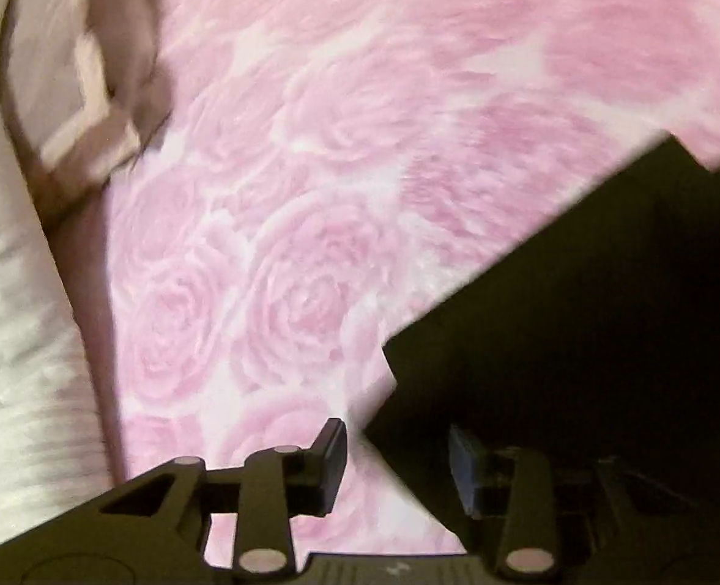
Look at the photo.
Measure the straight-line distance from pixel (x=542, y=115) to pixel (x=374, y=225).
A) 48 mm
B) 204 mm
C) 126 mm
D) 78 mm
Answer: C
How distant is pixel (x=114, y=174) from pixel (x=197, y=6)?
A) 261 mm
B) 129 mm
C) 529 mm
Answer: A
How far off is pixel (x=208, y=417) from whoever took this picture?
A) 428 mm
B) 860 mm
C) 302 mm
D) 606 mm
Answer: C
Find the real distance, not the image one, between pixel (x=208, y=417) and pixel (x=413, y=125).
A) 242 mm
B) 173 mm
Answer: A
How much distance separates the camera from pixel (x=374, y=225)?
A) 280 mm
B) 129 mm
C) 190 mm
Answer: A
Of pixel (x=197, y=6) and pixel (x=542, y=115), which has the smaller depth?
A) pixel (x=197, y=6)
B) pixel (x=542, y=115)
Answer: B
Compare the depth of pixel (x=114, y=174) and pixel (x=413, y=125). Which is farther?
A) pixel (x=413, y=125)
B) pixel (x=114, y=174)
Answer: B
